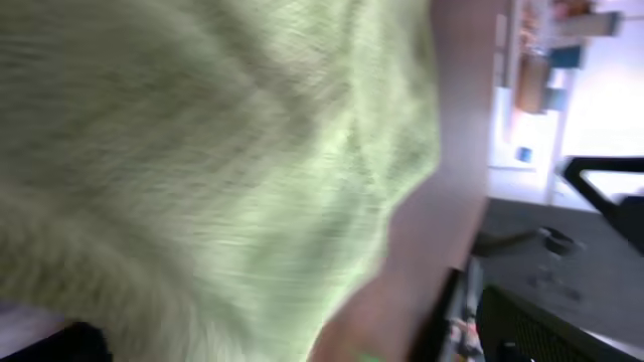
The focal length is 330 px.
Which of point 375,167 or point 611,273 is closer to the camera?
point 375,167

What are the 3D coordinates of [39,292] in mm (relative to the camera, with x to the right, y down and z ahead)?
(-63, 25, 72)

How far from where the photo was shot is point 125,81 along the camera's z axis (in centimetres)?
8.4

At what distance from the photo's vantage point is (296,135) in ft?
0.476

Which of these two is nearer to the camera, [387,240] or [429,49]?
[387,240]

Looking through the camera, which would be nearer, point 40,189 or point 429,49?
point 40,189

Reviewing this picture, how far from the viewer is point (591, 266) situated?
2.941m

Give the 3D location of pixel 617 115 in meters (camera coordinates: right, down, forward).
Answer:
(2.399, -0.544, 2.649)

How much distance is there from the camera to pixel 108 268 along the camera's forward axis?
0.082 metres

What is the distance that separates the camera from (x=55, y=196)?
75mm

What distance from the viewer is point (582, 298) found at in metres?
3.009

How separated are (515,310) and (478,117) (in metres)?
0.541

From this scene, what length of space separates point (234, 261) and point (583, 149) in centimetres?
361.4

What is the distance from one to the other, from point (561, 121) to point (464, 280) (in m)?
3.207

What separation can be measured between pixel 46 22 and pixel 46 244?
4.9 cm

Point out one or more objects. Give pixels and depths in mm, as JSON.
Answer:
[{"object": "cloth", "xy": [202, 151], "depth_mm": 108}]

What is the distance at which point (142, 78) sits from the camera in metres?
0.088

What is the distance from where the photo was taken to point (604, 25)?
1.347m
